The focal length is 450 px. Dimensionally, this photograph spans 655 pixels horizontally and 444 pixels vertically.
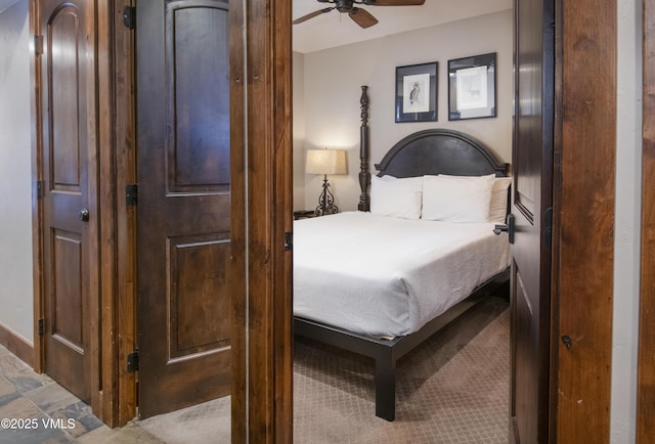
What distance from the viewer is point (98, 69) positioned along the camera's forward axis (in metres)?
2.05

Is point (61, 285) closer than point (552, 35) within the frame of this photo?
No

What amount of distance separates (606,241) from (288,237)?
0.89 meters

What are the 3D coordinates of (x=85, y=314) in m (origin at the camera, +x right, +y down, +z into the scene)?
(-1.23, 0.47, 2.27)

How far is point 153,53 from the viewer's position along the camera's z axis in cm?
209

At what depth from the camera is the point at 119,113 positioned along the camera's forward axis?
6.64 ft

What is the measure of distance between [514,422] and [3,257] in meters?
3.27

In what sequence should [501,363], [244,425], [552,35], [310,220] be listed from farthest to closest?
[310,220], [501,363], [244,425], [552,35]

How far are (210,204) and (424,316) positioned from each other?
125 centimetres

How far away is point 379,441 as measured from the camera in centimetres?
199

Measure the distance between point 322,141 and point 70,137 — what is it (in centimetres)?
376

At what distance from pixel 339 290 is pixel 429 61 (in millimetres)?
3407

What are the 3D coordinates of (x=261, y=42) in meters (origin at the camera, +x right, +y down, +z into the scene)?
(-0.20, -0.54, 1.34)

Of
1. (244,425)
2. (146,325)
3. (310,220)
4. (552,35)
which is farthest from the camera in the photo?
(310,220)

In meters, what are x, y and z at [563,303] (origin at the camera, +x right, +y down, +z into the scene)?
(0.43, 0.15, 0.82)

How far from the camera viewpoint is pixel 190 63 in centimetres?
219

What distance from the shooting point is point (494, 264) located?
354 cm

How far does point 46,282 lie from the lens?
2598mm

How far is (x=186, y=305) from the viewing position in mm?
2225

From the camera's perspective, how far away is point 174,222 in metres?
2.16

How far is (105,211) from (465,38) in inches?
156

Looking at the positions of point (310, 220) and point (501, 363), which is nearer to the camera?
point (501, 363)

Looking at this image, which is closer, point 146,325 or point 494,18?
point 146,325
